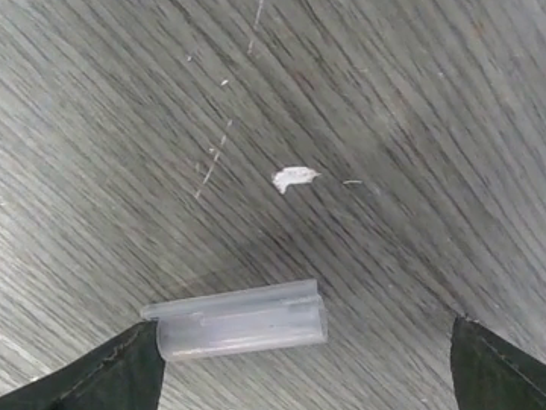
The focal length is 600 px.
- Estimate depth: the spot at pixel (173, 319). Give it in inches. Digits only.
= 5.7
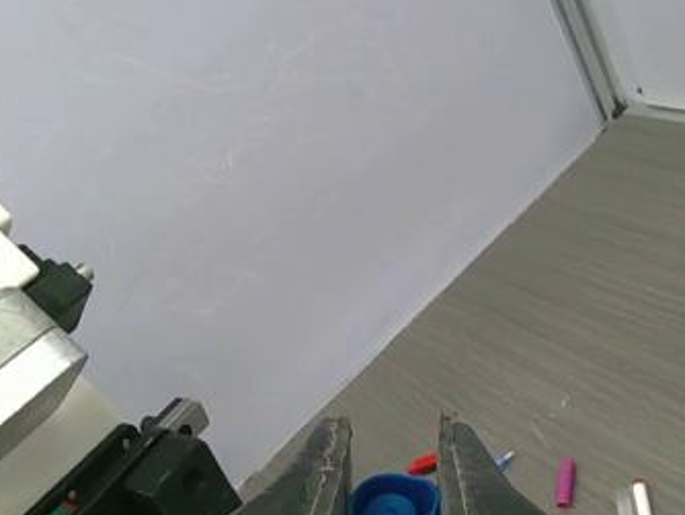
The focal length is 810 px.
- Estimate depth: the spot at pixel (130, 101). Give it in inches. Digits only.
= 30.0
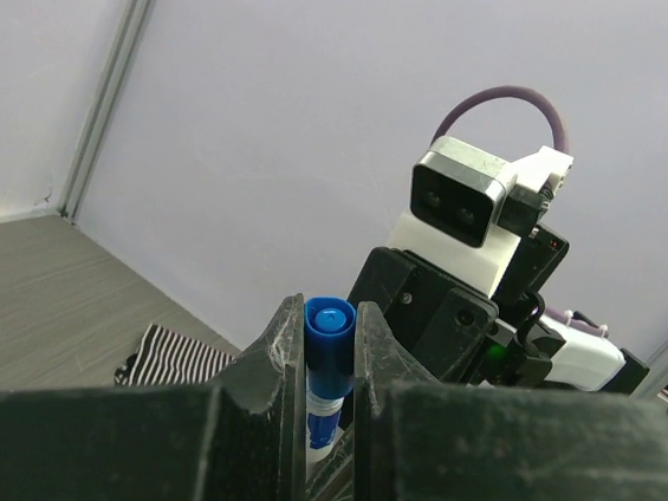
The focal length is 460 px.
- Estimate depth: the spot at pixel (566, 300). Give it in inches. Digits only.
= 27.5
